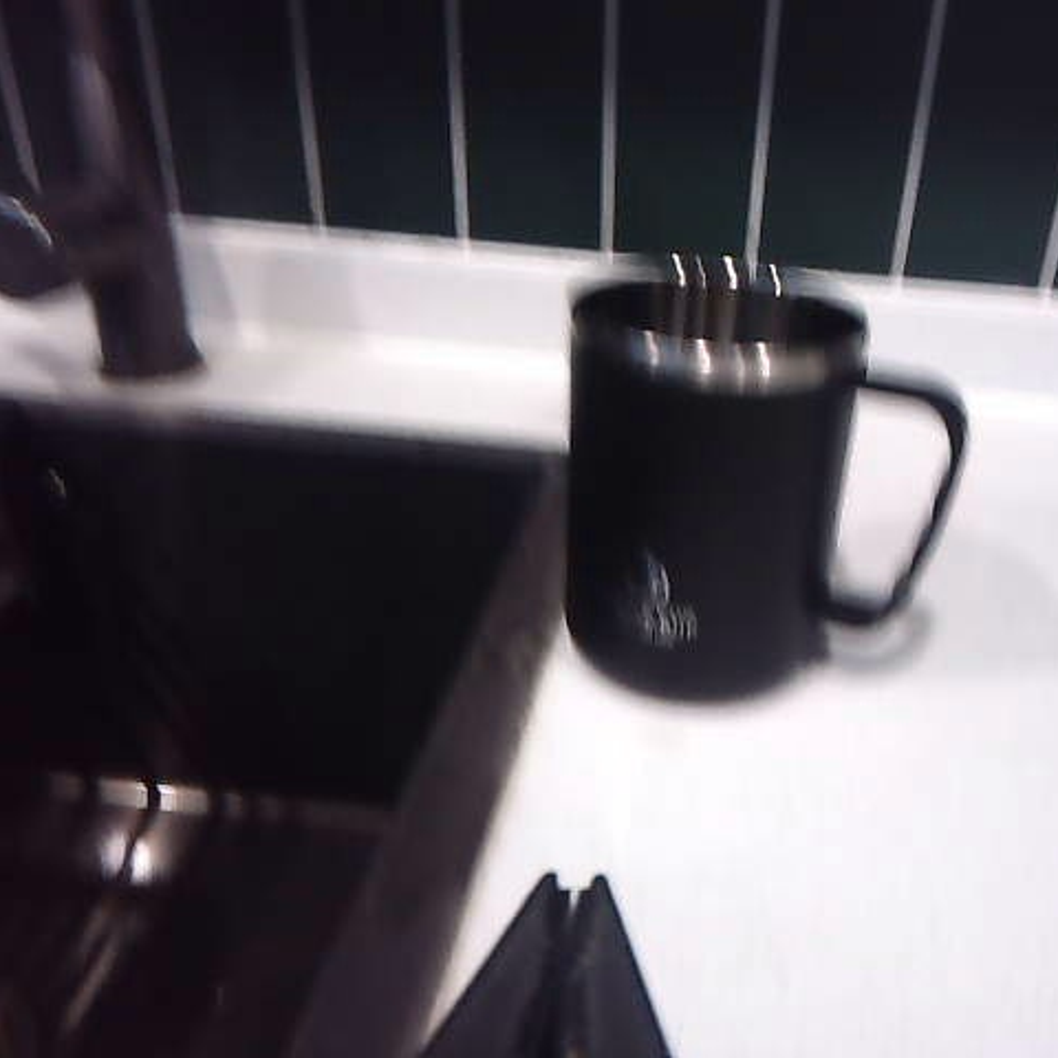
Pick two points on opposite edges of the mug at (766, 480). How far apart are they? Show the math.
Physical size ≈ 13.2 cm
Edges: (764, 688), (770, 269)
Size in pixels = sqrt((770 - 764)^2 + (688 - 269)^2) = 419 px
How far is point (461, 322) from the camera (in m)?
0.542
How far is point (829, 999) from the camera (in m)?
0.218
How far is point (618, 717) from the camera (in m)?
0.294
